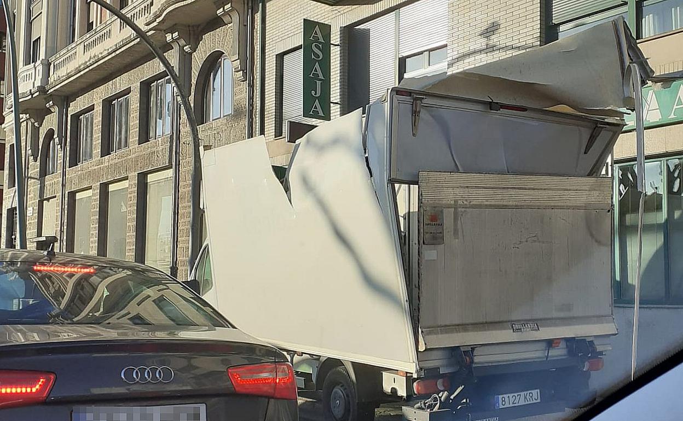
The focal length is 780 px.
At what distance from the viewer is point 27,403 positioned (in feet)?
9.43

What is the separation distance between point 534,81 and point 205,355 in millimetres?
3953

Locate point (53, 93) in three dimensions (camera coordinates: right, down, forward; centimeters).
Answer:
(-1078, -438, 2923)

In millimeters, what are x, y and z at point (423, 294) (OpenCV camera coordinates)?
(595, 611, 5637)

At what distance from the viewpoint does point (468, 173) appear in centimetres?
591

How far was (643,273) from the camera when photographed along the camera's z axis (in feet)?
33.1

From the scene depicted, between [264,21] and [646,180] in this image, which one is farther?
[264,21]

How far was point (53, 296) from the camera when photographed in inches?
148

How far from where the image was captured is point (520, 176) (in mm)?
6172

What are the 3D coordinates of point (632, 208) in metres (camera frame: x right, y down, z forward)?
(3.91, -0.03, 10.48)

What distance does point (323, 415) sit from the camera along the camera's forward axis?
705 centimetres

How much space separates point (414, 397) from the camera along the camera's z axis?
573 centimetres

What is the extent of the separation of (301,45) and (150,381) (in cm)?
1409

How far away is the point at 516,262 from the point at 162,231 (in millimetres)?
16998

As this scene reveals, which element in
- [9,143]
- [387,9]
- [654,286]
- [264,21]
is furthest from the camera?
[9,143]

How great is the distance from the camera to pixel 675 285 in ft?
31.4

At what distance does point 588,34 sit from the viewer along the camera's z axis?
243 inches

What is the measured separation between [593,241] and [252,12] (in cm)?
1361

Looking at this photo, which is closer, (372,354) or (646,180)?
(372,354)

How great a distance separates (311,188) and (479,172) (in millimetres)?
1399

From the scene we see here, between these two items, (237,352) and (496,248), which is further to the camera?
(496,248)

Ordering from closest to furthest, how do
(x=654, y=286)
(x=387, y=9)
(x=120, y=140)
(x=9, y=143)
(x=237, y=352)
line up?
(x=237, y=352) < (x=654, y=286) < (x=387, y=9) < (x=120, y=140) < (x=9, y=143)

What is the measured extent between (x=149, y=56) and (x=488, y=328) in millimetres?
19197
